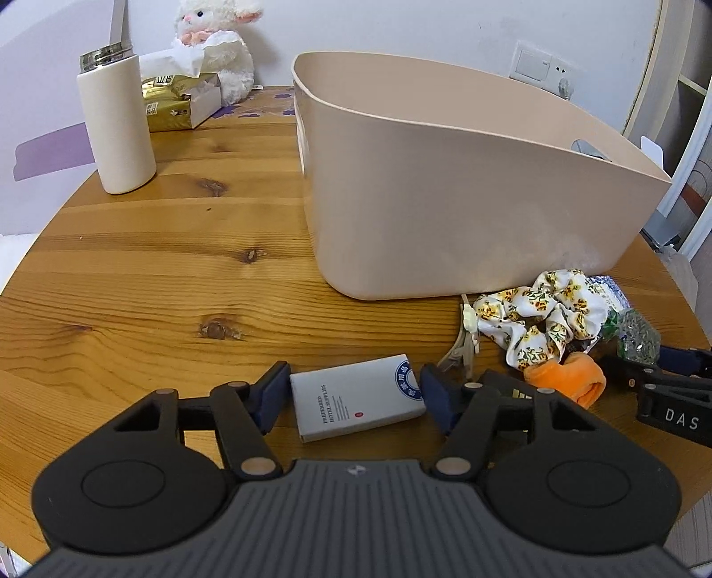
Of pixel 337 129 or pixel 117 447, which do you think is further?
pixel 337 129

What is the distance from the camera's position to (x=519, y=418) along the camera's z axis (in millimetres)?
85

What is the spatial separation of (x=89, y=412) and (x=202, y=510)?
0.491 ft

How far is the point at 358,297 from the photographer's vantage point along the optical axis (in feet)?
0.636

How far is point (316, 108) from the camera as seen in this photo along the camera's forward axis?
0.117 meters

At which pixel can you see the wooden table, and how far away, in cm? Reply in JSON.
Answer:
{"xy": [178, 285], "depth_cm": 19.7}

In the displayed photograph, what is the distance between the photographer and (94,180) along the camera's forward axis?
0.927 ft

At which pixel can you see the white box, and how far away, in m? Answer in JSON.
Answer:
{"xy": [356, 403], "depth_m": 0.138}

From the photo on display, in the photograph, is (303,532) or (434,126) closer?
(303,532)

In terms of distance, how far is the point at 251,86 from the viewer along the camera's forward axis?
473 mm

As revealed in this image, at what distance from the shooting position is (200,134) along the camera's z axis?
36.3 centimetres

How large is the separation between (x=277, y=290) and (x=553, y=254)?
0.175m

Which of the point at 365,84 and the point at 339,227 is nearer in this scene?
the point at 339,227

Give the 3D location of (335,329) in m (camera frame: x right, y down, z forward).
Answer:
(-0.012, 0.023, 0.188)

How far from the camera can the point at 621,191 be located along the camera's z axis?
146 millimetres

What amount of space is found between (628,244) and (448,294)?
17.6cm

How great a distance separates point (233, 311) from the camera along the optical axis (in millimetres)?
188

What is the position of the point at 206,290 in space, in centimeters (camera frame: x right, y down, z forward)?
(-9.5, 0.1, 19.6)

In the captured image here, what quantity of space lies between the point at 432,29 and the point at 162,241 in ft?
1.917
